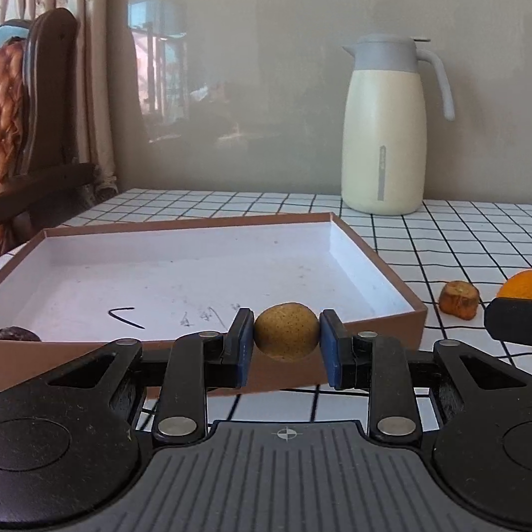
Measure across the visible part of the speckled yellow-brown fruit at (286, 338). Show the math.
Real size ≈ 2.3 cm
Endpoints: (286, 303), (286, 361)
Size in pixels = 361 - 303 = 58 px
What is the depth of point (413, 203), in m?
0.549
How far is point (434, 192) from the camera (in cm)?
65.5
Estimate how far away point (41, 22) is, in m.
0.521
